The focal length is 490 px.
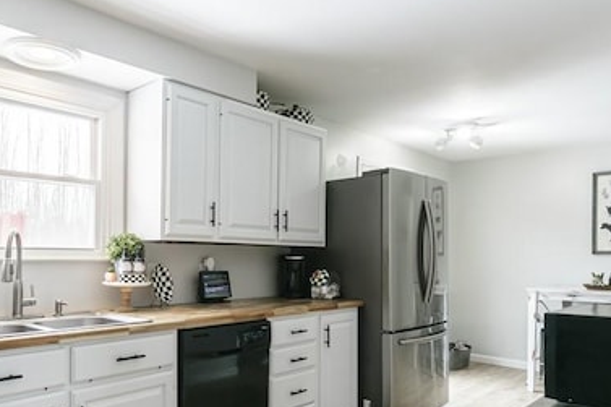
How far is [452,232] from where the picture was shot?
258 inches

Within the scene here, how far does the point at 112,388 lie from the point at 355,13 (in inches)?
85.9

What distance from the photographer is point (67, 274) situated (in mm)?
2530

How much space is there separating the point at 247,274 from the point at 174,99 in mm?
1464

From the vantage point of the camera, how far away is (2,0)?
2.08m

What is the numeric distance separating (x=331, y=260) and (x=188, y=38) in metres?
1.94

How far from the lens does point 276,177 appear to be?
11.3 ft

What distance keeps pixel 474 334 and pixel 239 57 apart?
461 cm

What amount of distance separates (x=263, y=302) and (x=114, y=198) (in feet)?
4.07

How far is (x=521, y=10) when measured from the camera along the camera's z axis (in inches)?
109

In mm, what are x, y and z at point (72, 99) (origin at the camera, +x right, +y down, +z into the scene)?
(-1309, -583, 2662)

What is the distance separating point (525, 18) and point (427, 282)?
1869mm

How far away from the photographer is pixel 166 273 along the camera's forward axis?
2.94 meters

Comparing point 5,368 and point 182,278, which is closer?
point 5,368

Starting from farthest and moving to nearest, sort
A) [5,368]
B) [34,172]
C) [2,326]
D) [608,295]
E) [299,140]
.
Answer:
[608,295] → [299,140] → [34,172] → [2,326] → [5,368]

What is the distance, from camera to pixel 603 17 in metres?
2.91

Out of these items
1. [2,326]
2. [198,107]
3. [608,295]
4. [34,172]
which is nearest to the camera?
[2,326]

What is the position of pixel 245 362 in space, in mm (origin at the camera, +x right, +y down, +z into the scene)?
(-331, 870, 2618)

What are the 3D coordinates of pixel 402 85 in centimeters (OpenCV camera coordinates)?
(66, -83, 382)

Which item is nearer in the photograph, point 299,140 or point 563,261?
point 299,140

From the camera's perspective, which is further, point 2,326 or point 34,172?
point 34,172

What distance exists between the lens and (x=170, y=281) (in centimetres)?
300

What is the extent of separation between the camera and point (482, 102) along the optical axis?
169 inches
